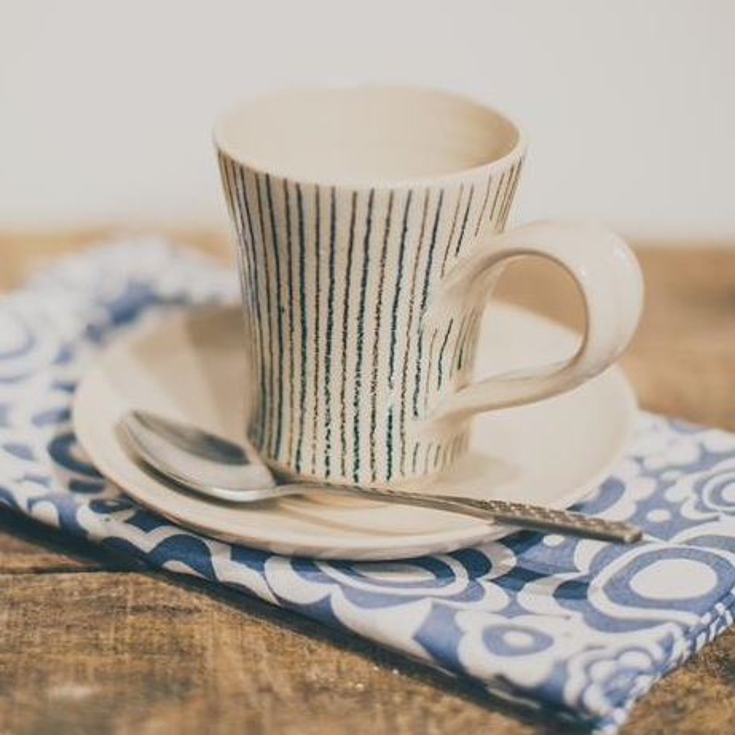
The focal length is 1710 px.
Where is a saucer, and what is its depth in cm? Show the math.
Position in the image: (351, 526)
Opposite edges: (74, 421), (624, 450)
Size in the image = √((624 − 74)² + (450 − 421)²) = 551 px
Actual size ≈ 15.7 cm
Distance from the camera = focal length × actual size / size in the image = 1710 × 15.7 / 551 = 48.7 cm
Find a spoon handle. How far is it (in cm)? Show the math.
Position in the image: (493, 512)
Opposite edges: (279, 487), (640, 534)
Size in the image = √((640 − 279)² + (534 − 487)²) = 364 px
Actual size ≈ 8.8 cm
Distance from the camera = focal length × actual size / size in the image = 1710 × 8.8 / 364 = 41.3 cm
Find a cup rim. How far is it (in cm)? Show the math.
Position in the image: (369, 184)
Opposite edges: (212, 133), (525, 149)
Size in the image = √((525 − 212)² + (149 − 133)²) = 313 px
Actual size ≈ 7.9 cm
Distance from the camera = focal length × actual size / size in the image = 1710 × 7.9 / 313 = 43.2 cm
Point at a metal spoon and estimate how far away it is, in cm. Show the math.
Position in the image: (257, 483)
Opposite edges: (123, 440), (640, 536)
Size in the image = √((640 − 123)² + (536 − 440)²) = 526 px
Actual size ≈ 14.2 cm
Distance from the camera = focal length × actual size / size in the image = 1710 × 14.2 / 526 = 46.2 cm
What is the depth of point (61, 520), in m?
0.455
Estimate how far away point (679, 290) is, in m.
0.628
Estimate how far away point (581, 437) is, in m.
0.485
